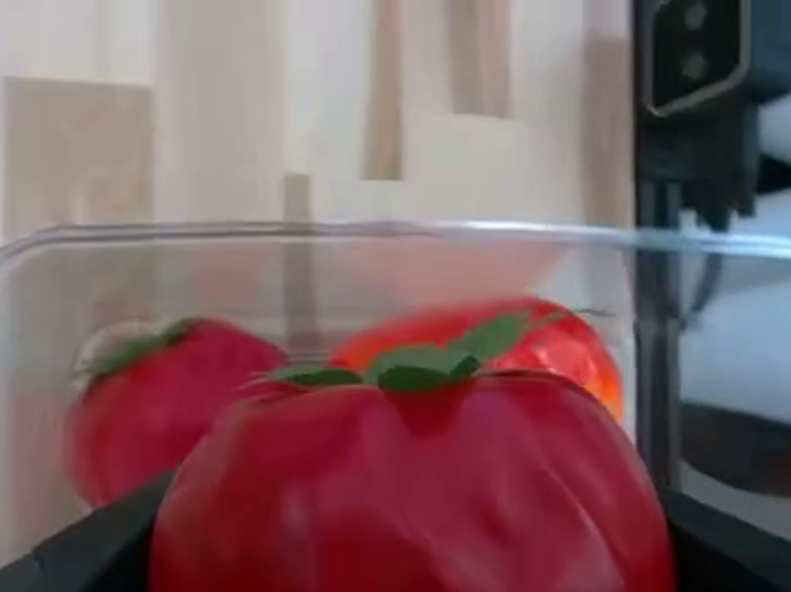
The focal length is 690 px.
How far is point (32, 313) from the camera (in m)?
0.218
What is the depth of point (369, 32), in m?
0.244
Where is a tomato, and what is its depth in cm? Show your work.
Position in the image: (170, 377)
Opposite edges: (71, 475), (231, 324)
Size in the image = √((231 − 71)² + (475 − 324)²) = 220 px
Physical size ≈ 5.4 cm
Depth = focal length × physical size ÷ size in the image = 690 × 5.4 ÷ 220 = 16.9 cm
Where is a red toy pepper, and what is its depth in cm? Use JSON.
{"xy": [415, 576], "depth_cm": 6.5}
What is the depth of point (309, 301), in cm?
23.9
